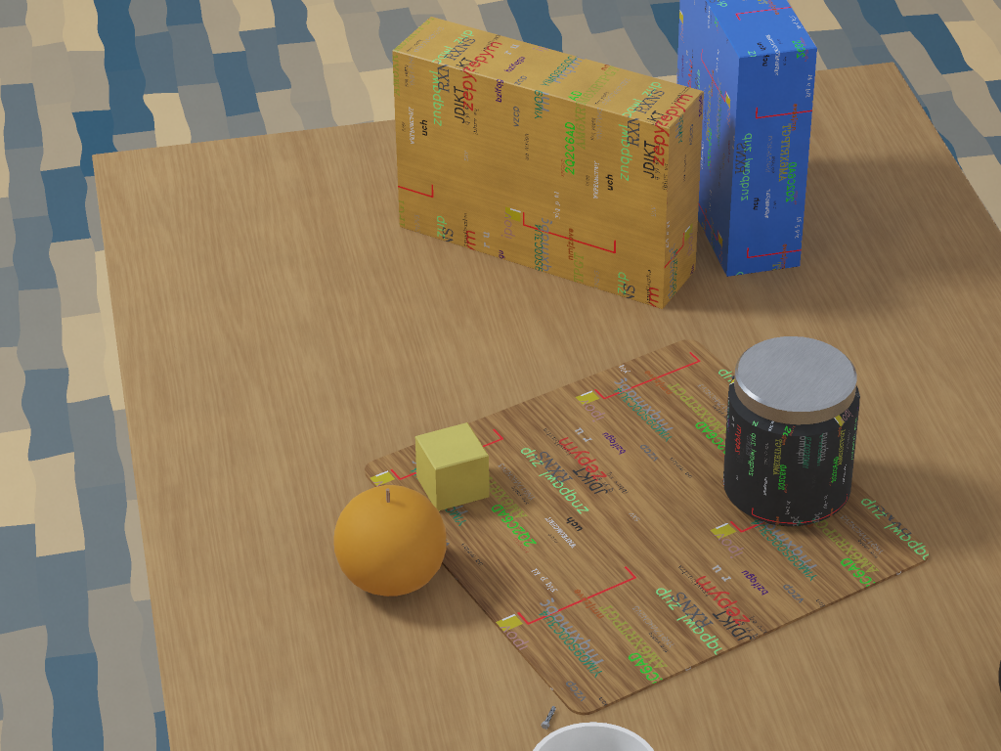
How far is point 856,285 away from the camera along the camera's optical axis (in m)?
1.942

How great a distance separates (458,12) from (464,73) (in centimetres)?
196.1

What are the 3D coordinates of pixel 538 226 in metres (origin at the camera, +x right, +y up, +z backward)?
(0.029, 0.116, -1.935)

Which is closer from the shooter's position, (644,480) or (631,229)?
(644,480)

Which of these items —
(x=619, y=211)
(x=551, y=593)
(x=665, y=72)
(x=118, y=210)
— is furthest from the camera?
(x=665, y=72)

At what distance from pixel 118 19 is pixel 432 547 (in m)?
2.335

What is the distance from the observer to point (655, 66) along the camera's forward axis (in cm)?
368.5

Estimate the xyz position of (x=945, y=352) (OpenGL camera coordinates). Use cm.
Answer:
(33.6, 1.7, -187.4)

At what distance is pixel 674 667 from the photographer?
1.611m

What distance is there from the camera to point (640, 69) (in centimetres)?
367.9

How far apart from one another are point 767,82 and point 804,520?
347 mm

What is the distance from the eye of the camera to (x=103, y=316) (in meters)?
3.213

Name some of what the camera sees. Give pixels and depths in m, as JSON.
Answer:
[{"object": "cube", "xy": [452, 466], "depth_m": 1.712}]

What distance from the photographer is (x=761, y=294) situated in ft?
6.343

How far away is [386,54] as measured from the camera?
372.1cm

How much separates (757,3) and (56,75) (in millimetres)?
1991

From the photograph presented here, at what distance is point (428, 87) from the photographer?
75.22 inches

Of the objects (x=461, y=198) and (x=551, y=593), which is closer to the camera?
(x=551, y=593)
